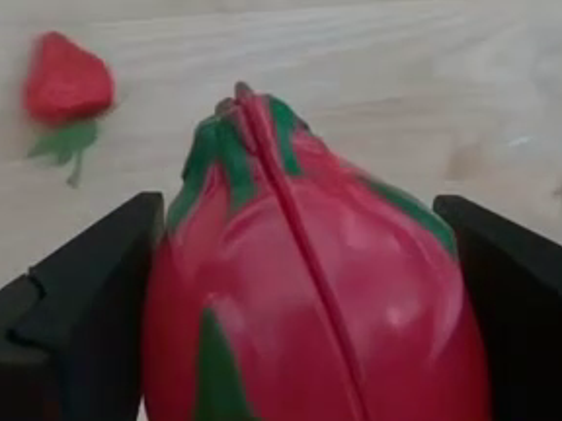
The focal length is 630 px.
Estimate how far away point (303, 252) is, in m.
0.08
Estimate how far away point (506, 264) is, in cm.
8.1
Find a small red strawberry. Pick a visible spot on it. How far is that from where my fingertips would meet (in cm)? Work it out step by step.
Where the fingertips would meet: at (309, 229), depth ≈ 11.0 cm
Small red strawberry: at (71, 86), depth ≈ 21.8 cm
Ahead = object depth - fingertip depth = 21.8 - 11.0 = 10.8 cm
Right of the fingertips ≈ -7.2 cm
Down from the fingertips ≈ -3.0 cm
Total distance = √(ahead² + right² + down²) = √(10.8² + (-7.2)² + (-3.0)²) = 13.3 cm
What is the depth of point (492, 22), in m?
0.34
